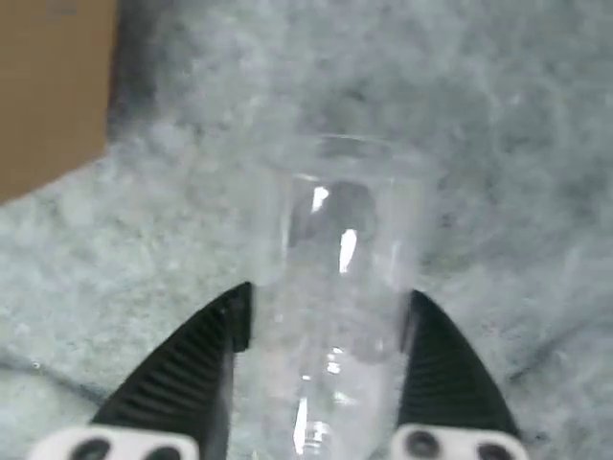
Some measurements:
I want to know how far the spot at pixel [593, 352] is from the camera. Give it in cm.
Approximately 15.0 centimeters.

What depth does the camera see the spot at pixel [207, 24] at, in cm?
Somewhere near 11.4 centimeters.

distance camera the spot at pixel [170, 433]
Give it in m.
Estimated at 0.080 meters.

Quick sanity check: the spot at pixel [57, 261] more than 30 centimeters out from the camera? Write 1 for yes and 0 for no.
0

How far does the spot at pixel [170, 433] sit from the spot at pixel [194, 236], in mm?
Just about 69 millimeters.

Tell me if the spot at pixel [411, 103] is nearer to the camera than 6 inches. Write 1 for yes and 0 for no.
1

